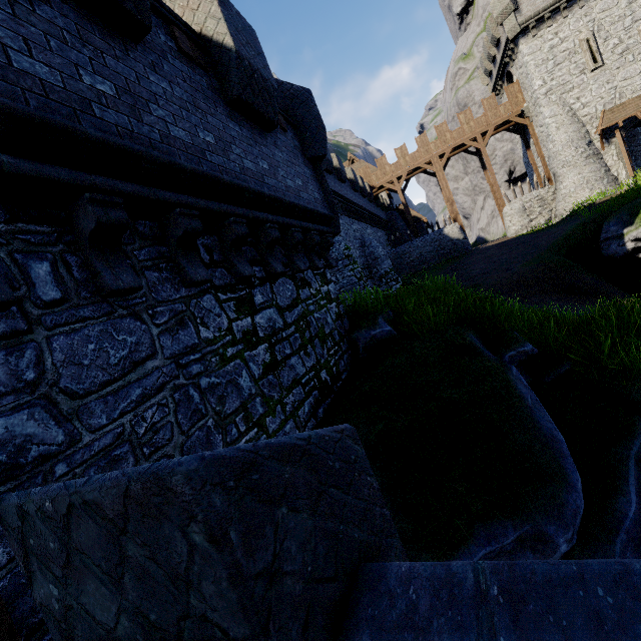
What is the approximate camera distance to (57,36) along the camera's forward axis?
280cm

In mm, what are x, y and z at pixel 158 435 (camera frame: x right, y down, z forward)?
(-1487, 1055, 2947)

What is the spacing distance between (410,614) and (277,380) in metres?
3.72

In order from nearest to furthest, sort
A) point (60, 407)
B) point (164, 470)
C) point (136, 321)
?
point (164, 470) → point (60, 407) → point (136, 321)

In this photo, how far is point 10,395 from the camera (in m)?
2.14

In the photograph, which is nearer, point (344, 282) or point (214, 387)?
point (214, 387)

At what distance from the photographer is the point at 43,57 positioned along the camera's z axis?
2.62m

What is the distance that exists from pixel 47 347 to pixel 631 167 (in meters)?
33.2

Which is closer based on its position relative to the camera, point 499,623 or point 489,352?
point 499,623

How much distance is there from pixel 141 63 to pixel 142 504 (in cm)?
466

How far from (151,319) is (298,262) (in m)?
3.70

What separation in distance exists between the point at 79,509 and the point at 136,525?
0.31m

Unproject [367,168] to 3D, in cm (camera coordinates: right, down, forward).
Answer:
(480, -1564, 3303)

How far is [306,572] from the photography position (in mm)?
1264

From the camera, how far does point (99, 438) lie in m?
2.52

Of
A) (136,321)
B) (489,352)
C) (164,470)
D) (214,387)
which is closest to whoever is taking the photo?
(164,470)

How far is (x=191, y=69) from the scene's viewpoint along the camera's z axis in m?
4.64

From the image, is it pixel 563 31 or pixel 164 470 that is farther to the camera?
pixel 563 31

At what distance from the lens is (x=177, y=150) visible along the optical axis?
148 inches

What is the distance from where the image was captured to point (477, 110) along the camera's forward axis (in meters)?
52.5

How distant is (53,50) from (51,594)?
12.8 feet

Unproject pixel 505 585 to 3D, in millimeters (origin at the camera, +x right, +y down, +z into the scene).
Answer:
(722, 1036, 1253)

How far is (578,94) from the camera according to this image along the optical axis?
2380cm
